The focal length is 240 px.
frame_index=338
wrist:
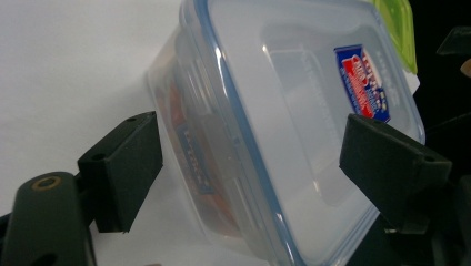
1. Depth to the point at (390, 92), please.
~16.7 centimetres.
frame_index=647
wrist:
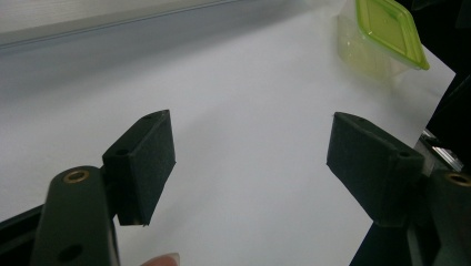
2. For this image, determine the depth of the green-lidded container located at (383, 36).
~31.0 centimetres.
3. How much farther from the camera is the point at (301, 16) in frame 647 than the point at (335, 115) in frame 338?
24.5 centimetres.
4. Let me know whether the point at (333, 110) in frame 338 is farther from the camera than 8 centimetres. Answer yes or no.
Yes.
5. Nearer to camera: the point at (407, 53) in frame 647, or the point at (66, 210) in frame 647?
The point at (66, 210) in frame 647.
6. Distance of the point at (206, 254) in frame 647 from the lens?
~15.6 centimetres.
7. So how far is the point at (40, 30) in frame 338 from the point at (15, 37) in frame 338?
~1.0 centimetres.
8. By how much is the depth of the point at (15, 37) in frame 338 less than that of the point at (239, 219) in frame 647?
7.3 centimetres.
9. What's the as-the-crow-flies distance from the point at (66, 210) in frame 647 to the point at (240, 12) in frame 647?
~30.3 centimetres.
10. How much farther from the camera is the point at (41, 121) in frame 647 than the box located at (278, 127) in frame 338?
6.9 centimetres.
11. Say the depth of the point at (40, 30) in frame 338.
~11.0 centimetres.
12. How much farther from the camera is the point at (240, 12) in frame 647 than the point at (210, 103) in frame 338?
22.1 centimetres.
